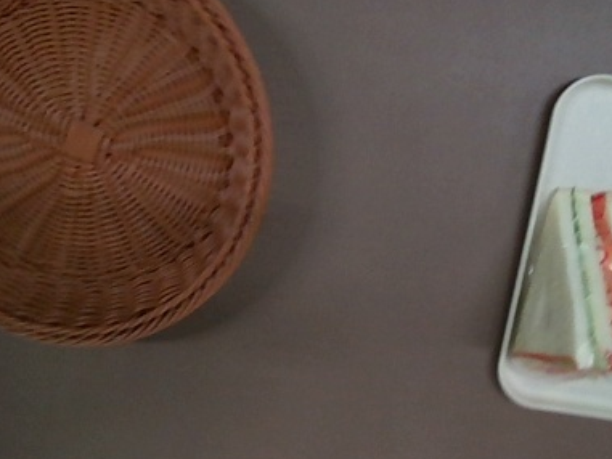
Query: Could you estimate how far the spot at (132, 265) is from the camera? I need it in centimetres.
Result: About 49.1 centimetres.
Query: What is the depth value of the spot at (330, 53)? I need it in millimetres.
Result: About 470 millimetres.
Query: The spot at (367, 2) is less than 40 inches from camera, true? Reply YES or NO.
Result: YES.
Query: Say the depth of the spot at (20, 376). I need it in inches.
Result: About 21.0 inches.
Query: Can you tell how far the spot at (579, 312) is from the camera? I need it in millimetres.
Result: About 411 millimetres.
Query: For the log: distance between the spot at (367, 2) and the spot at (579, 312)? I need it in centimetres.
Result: About 26.9 centimetres.
